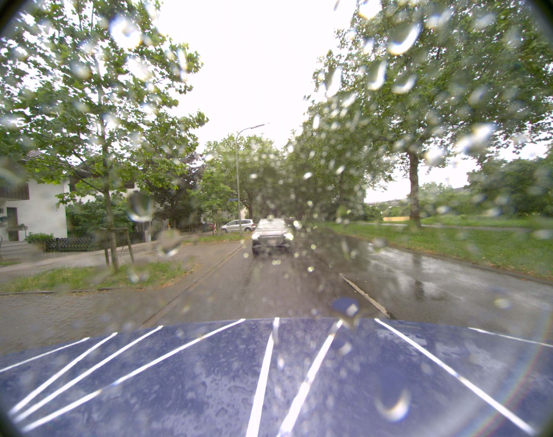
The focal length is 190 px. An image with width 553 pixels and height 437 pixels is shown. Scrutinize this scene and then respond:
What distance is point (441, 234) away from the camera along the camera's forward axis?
10563 mm

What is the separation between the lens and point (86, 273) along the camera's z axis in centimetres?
652

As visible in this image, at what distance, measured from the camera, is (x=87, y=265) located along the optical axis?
8.18 m

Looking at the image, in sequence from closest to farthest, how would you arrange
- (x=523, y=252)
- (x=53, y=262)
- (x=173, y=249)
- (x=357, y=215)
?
(x=523, y=252), (x=53, y=262), (x=173, y=249), (x=357, y=215)

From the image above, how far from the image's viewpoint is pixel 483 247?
24.0ft

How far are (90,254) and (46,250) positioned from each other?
3.07 m

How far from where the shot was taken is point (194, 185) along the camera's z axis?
73.7 ft

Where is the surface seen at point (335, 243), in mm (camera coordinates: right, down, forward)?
(3557, 1407, 11968)

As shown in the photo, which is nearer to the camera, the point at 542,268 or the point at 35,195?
the point at 542,268

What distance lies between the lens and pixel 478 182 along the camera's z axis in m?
25.8

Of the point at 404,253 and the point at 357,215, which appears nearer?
the point at 404,253

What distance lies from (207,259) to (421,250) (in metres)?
8.90

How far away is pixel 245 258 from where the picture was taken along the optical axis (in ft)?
28.2

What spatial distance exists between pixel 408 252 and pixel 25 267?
1629 centimetres

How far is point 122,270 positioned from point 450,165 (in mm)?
20484

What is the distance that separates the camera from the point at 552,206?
58.5 feet

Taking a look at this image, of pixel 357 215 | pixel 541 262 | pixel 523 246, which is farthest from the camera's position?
pixel 357 215

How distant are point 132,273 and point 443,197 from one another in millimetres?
58639

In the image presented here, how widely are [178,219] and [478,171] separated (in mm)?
36802

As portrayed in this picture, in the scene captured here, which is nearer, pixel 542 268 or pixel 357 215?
pixel 542 268

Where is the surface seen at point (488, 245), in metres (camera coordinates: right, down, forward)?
(7.94, 0.95, 7.30)

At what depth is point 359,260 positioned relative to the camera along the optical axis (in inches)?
283

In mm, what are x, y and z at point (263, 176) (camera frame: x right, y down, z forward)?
(-2107, -6590, 28813)
